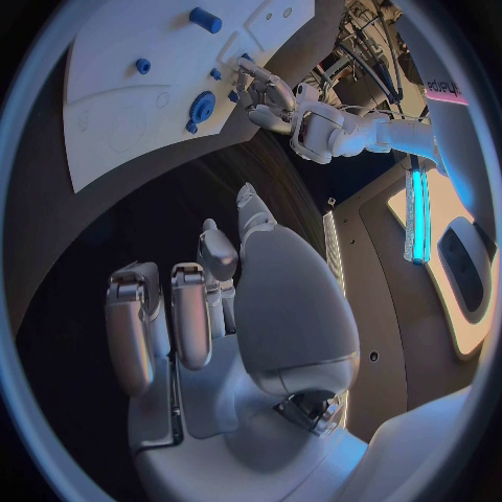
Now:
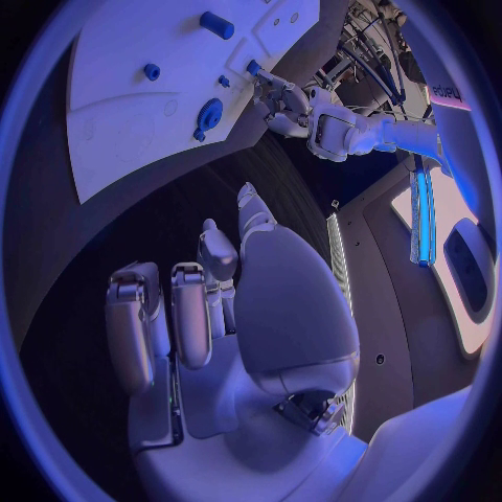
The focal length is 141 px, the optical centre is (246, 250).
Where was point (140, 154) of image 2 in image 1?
[133, 145]
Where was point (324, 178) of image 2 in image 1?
[321, 175]
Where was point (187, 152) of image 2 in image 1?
[180, 144]
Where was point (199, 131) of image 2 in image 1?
[191, 123]
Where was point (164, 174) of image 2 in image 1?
[157, 165]
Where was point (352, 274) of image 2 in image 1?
[348, 272]
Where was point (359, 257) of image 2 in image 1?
[354, 255]
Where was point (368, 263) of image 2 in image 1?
[363, 260]
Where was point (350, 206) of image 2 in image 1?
[347, 204]
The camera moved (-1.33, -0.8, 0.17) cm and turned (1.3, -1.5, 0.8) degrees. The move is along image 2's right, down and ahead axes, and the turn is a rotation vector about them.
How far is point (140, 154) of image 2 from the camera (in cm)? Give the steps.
Match in image 1: (133, 145)
Lens distortion: too large to triangulate
Estimated depth ≈ 16.1 cm
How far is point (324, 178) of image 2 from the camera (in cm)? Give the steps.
Match in image 1: (321, 175)
Lens distortion: too large to triangulate
Estimated depth ≈ 231.5 cm
